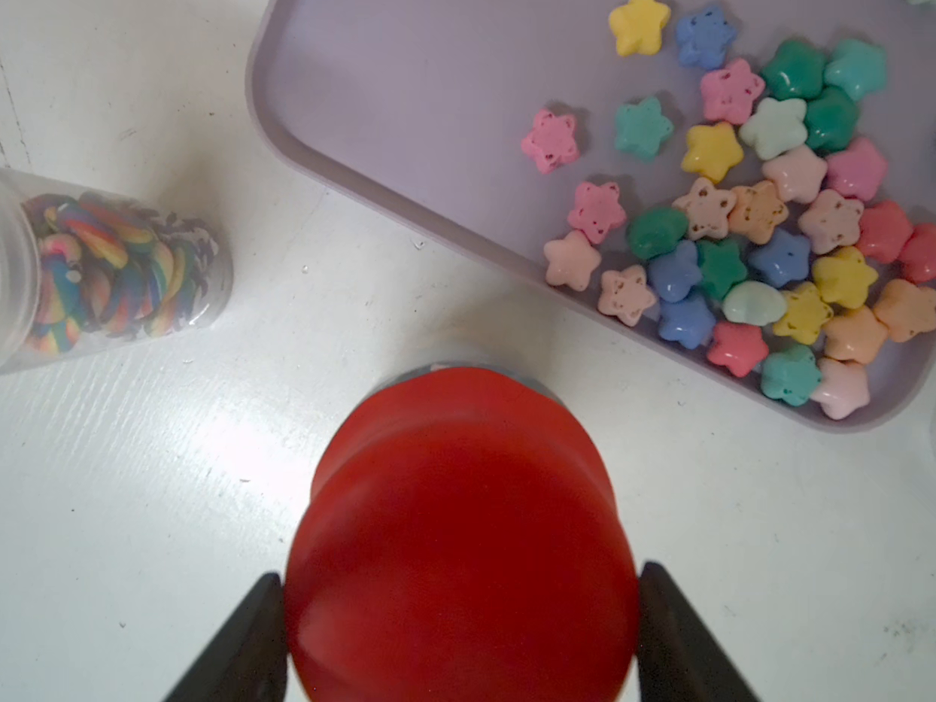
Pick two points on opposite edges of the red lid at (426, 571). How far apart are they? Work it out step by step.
Real size: about 6.3 cm
Opposite edges: (287, 571), (635, 571)
Size in pixels = 635 - 287 = 348 px
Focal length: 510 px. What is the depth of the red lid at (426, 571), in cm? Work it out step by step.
Depth = focal length * real size / size in pixels = 510 * 6.3 / 348 = 9.2 cm
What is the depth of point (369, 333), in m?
0.23
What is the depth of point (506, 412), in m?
0.10
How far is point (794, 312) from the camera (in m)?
0.21
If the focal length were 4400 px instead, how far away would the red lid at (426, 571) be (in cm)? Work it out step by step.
Depth = focal length * real size / size in pixels = 4400 * 6.3 / 348 = 79.7 cm
